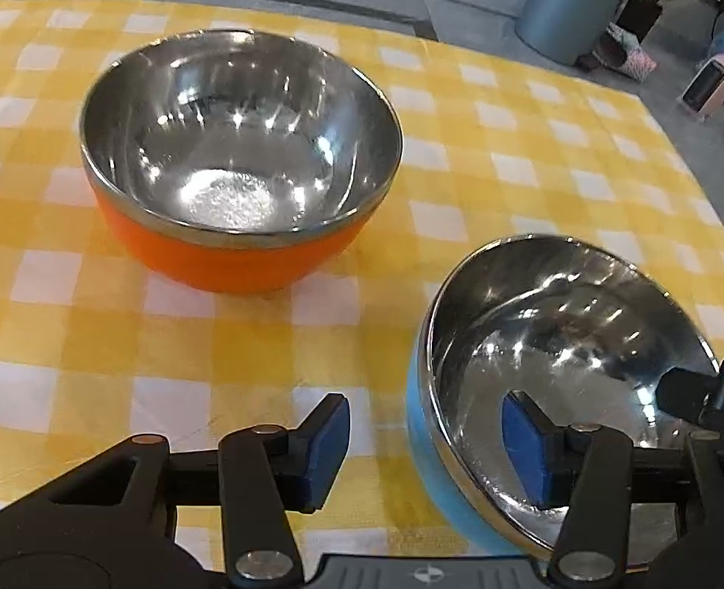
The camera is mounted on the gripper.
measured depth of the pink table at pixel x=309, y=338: Pink table not found
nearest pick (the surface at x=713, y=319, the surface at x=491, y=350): The surface at x=491, y=350
